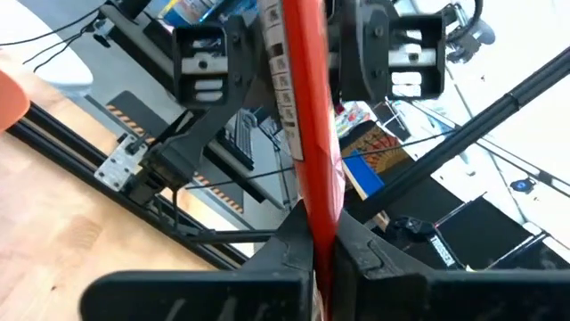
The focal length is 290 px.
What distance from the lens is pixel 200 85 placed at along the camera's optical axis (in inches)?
7.91

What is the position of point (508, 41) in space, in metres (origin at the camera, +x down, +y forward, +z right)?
(-1.232, 2.885, 2.243)

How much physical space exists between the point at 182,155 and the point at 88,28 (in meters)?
0.577

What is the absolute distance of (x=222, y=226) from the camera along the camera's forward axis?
767mm

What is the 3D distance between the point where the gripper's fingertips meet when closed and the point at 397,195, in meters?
0.557

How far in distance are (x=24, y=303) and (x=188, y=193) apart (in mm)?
410

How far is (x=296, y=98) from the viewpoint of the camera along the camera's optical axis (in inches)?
2.76

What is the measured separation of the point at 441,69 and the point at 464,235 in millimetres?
2243

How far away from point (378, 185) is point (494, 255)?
1505 mm

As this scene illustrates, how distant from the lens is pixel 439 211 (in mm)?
2825

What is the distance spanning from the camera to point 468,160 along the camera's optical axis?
3.048m

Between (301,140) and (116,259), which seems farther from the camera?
(116,259)

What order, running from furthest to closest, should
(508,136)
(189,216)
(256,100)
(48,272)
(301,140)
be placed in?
(508,136) → (189,216) → (48,272) → (256,100) → (301,140)

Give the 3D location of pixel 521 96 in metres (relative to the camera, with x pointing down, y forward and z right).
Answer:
(-0.127, 0.543, 0.446)

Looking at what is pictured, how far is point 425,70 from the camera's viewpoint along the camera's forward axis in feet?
0.639

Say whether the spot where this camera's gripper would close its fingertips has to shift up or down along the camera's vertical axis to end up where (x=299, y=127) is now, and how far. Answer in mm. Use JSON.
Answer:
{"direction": "up", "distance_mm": 28}

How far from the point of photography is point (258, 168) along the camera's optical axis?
1.053 m

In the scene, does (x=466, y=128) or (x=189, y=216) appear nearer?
(x=466, y=128)

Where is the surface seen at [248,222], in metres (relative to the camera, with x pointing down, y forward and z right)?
(0.569, 2.781, -0.369)

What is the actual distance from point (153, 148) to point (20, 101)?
194 millimetres

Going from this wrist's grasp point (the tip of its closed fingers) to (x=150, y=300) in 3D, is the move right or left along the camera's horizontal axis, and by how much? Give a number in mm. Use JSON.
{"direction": "left", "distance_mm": 27}

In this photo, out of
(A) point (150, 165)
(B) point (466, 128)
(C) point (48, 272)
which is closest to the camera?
(C) point (48, 272)

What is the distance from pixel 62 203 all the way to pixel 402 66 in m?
0.506

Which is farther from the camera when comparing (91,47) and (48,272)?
(91,47)

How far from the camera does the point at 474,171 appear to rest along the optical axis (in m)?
3.014

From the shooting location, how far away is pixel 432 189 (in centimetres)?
311.9

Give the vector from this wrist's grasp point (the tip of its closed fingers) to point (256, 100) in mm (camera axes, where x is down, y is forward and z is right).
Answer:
(-58, 69, -29)
